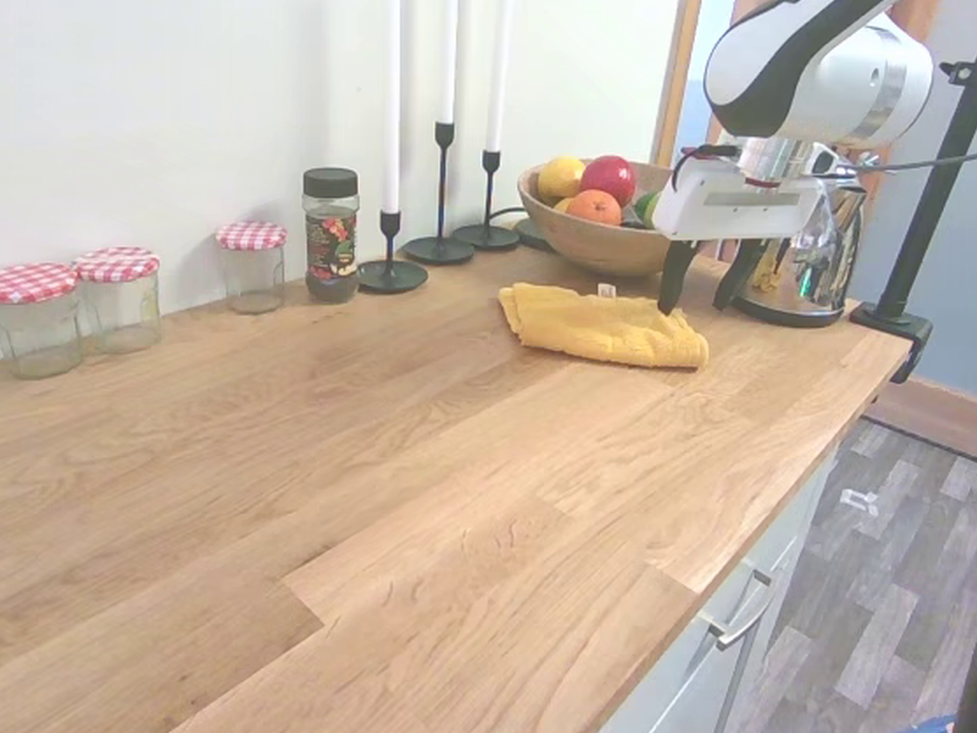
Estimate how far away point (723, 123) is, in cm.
57.5
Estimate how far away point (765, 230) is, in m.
0.743
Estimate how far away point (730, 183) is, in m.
0.682
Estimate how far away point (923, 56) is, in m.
0.543
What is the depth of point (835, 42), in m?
0.490
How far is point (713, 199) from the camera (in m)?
0.688
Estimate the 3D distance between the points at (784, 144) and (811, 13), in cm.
18.6
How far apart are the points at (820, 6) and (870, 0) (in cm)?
3.4
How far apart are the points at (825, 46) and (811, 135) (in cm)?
9.2
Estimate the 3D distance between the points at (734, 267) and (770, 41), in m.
0.322
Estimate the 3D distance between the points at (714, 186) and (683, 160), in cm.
4.5
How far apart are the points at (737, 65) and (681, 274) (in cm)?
25.3
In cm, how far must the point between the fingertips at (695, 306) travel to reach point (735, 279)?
5.3
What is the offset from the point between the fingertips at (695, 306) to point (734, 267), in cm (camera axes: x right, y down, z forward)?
4.1, -4.4, -0.9
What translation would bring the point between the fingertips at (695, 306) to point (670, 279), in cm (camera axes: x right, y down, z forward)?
-4.2, -2.9, -3.7
